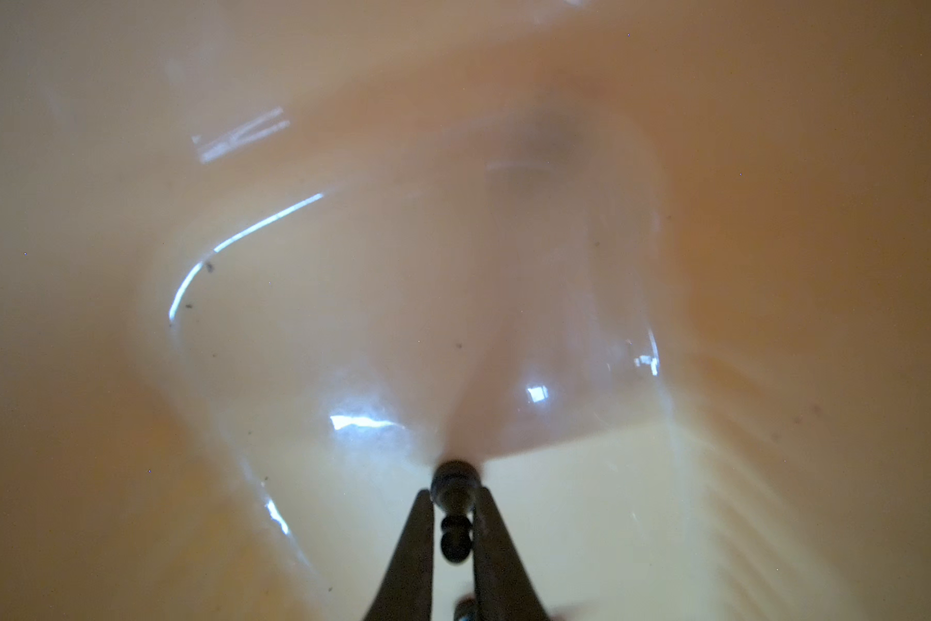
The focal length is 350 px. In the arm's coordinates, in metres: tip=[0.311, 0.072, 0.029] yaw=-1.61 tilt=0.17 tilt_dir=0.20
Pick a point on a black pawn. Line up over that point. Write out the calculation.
Black pawn: pixel (456, 542)
Where the gripper would land: (446, 476)
Gap right in the image ~ 0.003 m
Gap up in the image ~ -0.006 m
Image right, in the arm's axes = (cos(yaw), sin(yaw)) = (cos(-1.61), sin(-1.61)) = (-0.039, -0.999)
Image up, in the arm's axes = (-sin(yaw), cos(yaw)) = (0.999, -0.039)
Move = gap right * image right + gap up * image up = 0.003 * (-0.039, -0.999) + (-0.006) * (0.999, -0.039) = (-0.006, -0.003) m
Goal = tip + move = (0.311, 0.072) + (-0.006, -0.003) = (0.305, 0.069) m
Distance to move = sqrt((-0.006)**2 + (-0.003)**2) = 0.007 m
Already lined up (within 0.02 m)? 0.007 < 0.02, so yes
